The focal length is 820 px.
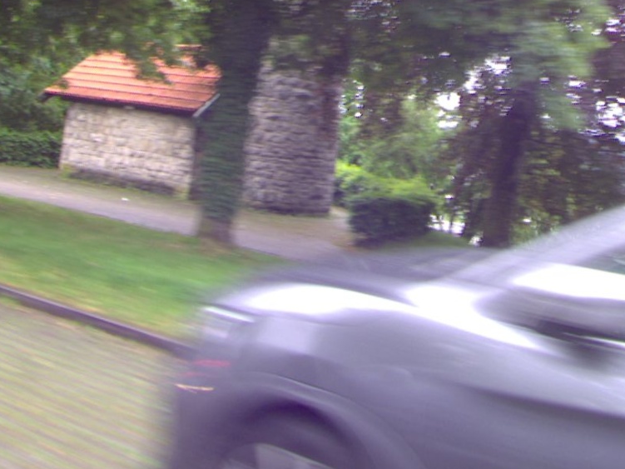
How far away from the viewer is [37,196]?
20.7 m

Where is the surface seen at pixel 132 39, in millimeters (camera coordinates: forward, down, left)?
(15631, -3531, 3324)

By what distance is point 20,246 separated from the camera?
8152 mm

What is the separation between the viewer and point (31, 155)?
29468mm

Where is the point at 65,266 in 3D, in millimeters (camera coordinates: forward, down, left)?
(7440, 248, 2099)

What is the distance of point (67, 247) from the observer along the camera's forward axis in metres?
8.51

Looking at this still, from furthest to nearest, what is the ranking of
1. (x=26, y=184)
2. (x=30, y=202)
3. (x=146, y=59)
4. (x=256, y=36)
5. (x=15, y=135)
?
1. (x=15, y=135)
2. (x=26, y=184)
3. (x=30, y=202)
4. (x=146, y=59)
5. (x=256, y=36)

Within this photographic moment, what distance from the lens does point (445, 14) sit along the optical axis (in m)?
8.86

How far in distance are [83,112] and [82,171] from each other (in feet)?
5.91

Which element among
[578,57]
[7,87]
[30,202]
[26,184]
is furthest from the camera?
[7,87]

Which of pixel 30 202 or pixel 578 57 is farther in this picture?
pixel 30 202

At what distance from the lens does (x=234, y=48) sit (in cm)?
1039

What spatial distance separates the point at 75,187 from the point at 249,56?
15318mm

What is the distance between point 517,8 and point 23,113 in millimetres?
23403

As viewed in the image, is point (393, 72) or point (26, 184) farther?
point (26, 184)

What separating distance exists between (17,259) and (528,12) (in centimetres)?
597

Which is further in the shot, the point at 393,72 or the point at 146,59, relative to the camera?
the point at 146,59

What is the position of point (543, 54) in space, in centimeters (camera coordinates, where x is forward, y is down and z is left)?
(919, -201, -269)

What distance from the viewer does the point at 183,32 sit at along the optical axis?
14.5 m

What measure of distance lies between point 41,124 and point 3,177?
250 inches

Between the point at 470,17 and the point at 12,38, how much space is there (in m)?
11.9

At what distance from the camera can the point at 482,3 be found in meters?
8.89

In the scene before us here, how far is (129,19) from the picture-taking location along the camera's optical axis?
52.6 ft
